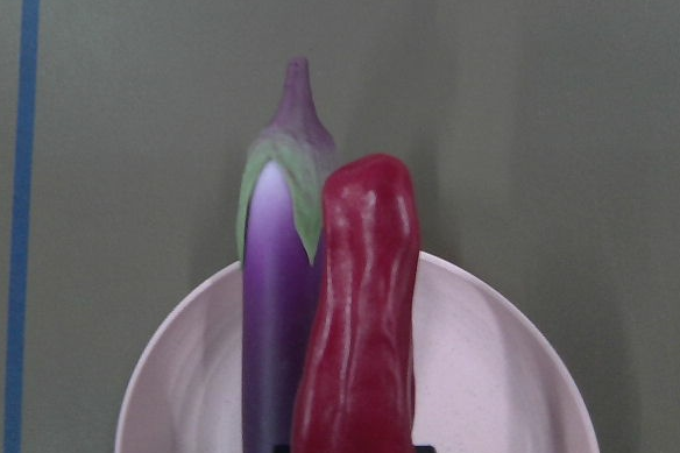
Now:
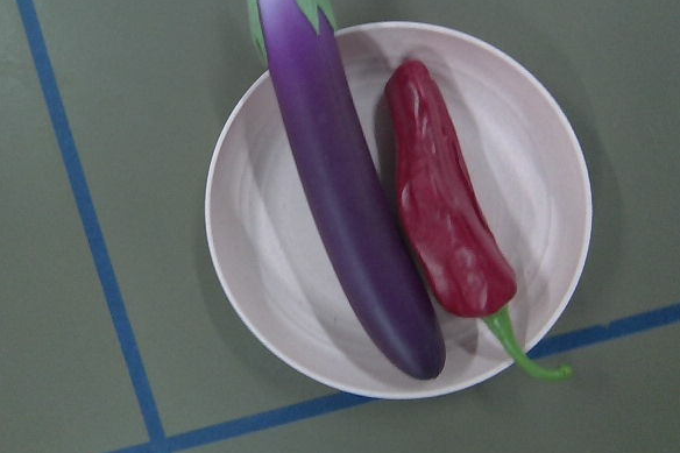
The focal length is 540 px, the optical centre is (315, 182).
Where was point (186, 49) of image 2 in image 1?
[181, 173]
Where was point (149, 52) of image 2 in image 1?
[140, 162]
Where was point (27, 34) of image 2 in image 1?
[18, 93]
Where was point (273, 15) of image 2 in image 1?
[261, 226]
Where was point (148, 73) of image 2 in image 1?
[131, 185]
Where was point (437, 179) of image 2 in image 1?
out of view
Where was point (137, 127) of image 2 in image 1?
[99, 241]
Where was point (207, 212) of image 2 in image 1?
[129, 392]
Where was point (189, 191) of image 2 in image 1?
[130, 336]
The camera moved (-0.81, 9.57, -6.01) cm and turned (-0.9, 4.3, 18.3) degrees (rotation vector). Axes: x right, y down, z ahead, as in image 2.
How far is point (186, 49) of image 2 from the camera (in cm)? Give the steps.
Match in image 1: (181, 173)
Lens distortion: small
Without the rotation = (181, 173) rotated by (0.9, -4.3, -18.3) degrees = (141, 214)
Shift in y = 214 − 49 = 165 px
Pixels from centre = 214 − 182 = 32 px
Depth = (focal length × move down − pixels from centre × move ahead) / shift = (540 × 9.57 − 32 × (-6.01)) / 165 = (5167.8 − (-192.32)) / 165 = 5360.12 / 165 = 32.5 cm
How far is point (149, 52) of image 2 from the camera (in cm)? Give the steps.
Match in image 1: (140, 162)
Lens distortion: small
Without the rotation = (140, 162) rotated by (0.9, -4.3, -18.3) degrees = (96, 217)
Shift in y = 217 − 52 = 165 px
Pixels from centre = 217 − 182 = 35 px
Depth = (focal length × move down − pixels from centre × move ahead) / shift = (540 × 9.57 − 35 × (-6.01)) / 165 = (5167.8 − (-210.35)) / 165 = 5378.15 / 165 = 32.6 cm
